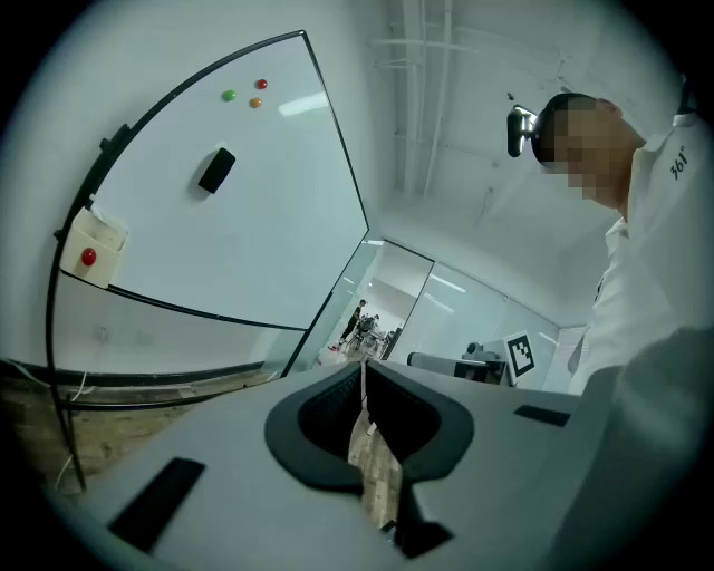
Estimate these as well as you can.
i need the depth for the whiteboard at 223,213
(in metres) Around 0.377 m.
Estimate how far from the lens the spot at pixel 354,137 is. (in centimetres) About 125.7 cm from the camera.
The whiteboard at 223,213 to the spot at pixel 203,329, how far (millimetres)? Just about 918 mm.
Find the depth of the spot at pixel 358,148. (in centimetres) The camera is 138.4 cm from the spot at pixel 358,148.
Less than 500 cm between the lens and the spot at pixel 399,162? yes
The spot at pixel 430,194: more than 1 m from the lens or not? yes
